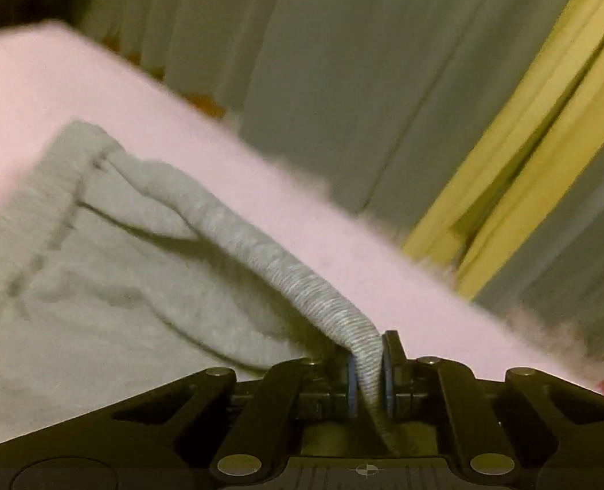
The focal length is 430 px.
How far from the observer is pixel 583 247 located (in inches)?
34.99

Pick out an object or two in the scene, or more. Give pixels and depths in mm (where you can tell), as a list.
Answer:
- pink bed (20, 100)
- grey pants (77, 271): 209 mm

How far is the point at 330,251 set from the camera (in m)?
0.296

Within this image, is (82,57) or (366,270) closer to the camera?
(366,270)

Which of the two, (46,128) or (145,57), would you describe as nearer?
(46,128)

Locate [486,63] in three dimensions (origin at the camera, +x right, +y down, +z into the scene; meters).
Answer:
(0.361, -0.370, 0.754)

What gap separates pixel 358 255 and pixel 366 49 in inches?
27.05

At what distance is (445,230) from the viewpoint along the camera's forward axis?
1.016 m

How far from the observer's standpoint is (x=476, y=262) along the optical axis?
99.0 centimetres

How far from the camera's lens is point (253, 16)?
883mm

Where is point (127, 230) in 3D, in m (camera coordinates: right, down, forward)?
(-0.104, -0.008, 0.240)

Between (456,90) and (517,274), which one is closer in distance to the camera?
(456,90)

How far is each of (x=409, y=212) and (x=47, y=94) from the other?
0.873 metres

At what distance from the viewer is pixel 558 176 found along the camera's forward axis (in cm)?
80.8

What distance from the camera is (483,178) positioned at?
2.938ft

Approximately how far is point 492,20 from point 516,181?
1.229 ft

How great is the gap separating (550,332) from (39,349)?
1227 mm

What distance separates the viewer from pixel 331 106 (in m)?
0.946
